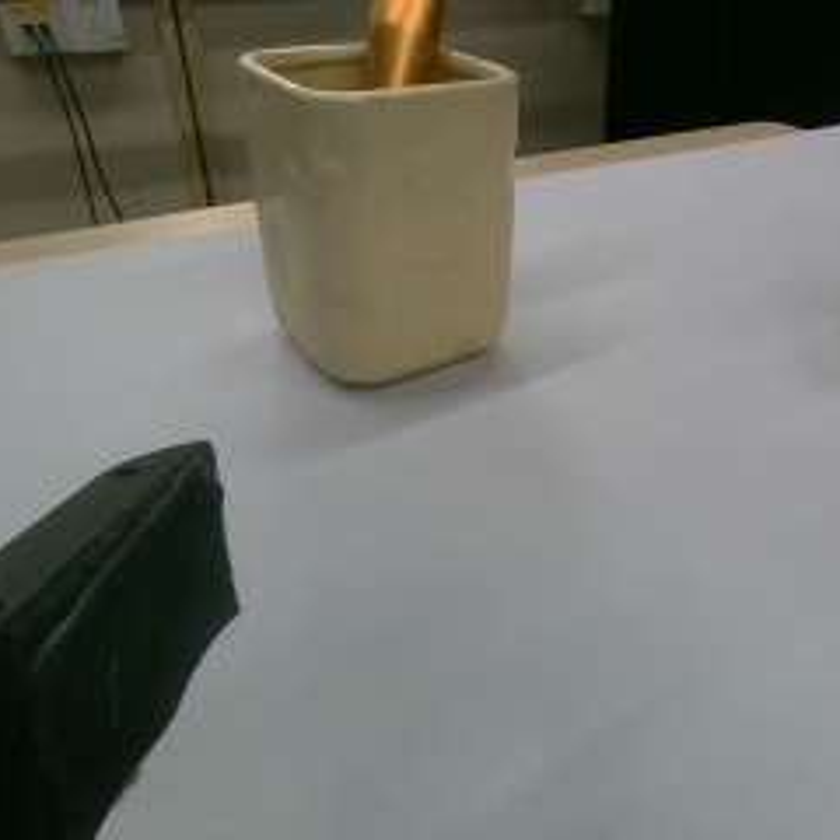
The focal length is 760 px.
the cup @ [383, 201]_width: 94 millimetres.
